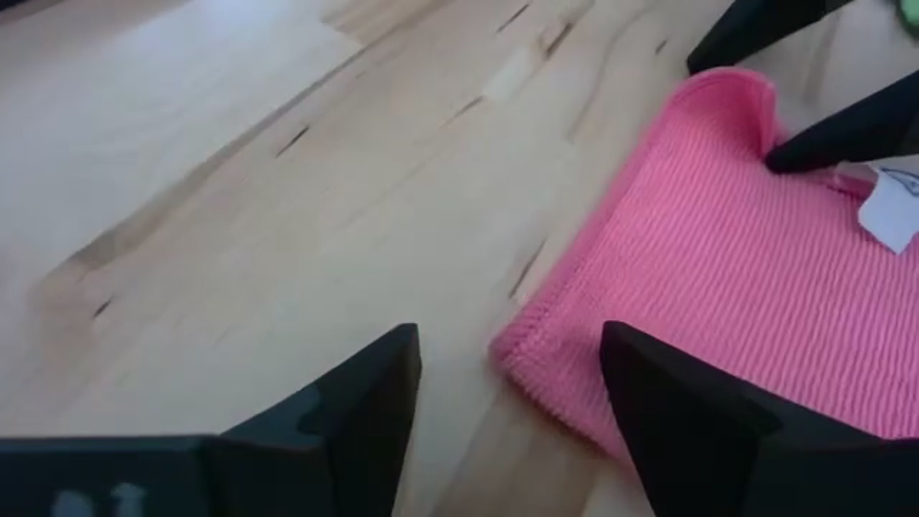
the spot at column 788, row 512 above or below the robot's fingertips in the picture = Below.
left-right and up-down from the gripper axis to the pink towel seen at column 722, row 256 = Right by 63 millimetres; up by 13 millimetres.
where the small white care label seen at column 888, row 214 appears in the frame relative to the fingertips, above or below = Above.
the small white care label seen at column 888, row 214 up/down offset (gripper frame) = Up by 21 millimetres.
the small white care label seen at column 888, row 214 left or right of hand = Right.
